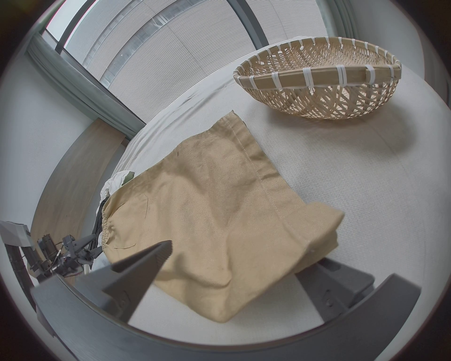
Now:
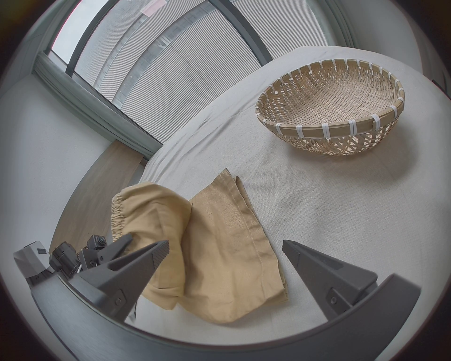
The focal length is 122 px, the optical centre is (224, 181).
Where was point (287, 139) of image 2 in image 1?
[264, 97]
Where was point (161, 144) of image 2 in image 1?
[145, 124]
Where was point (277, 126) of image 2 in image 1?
[251, 78]
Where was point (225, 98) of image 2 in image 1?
[214, 77]
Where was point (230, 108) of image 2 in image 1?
[216, 85]
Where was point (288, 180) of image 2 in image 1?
[263, 146]
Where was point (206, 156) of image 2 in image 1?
[182, 130]
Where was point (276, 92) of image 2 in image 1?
[262, 63]
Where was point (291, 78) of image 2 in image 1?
[280, 51]
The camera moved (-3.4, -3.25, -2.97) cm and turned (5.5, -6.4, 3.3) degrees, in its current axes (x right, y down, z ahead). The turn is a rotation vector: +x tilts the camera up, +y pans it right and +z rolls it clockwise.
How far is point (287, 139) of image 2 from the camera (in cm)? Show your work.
In image 1: (264, 97)
Lens distortion: too large to triangulate
Depth ≈ 16.1 cm
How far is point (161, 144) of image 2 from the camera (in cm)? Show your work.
In image 1: (145, 124)
Lens distortion: too large to triangulate
Depth ≈ 124.0 cm
